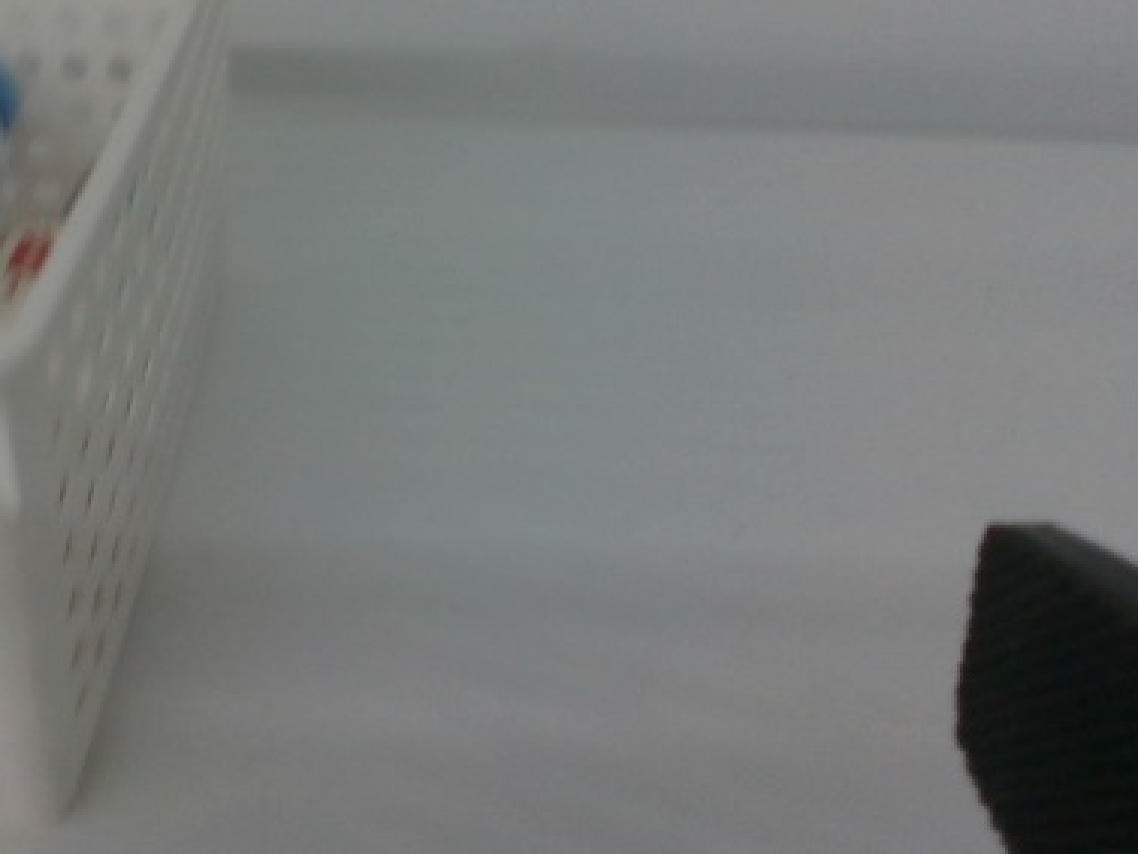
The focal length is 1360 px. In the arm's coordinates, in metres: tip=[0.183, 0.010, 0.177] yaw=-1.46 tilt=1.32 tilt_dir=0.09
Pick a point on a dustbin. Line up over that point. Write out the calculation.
Dustbin: at (116, 291)
Where the gripper would land: below the picture
Gap right in the picture ≈ -0.055 m
Gap up in the picture ≈ 0.164 m
Picture right, in the arm's axes = (cos(yaw), sin(yaw)) = (cos(-1.46), sin(-1.46)) = (0.111, -0.994)
Picture up, in the arm's axes = (-sin(yaw), cos(yaw)) = (0.994, 0.111)
Move = gap right × picture right + gap up × picture up = -0.055 × (0.111, -0.994) + 0.164 × (0.994, 0.111) = (0.157, 0.073) m
Goal = tip + move = (0.183, 0.010) + (0.157, 0.073) = (0.340, 0.083) m
Length of the move = √(0.157² + 0.073²) = 0.173 m
Lined up before the move (within 0.02 m)? 0.173 ≥ 0.02, so no
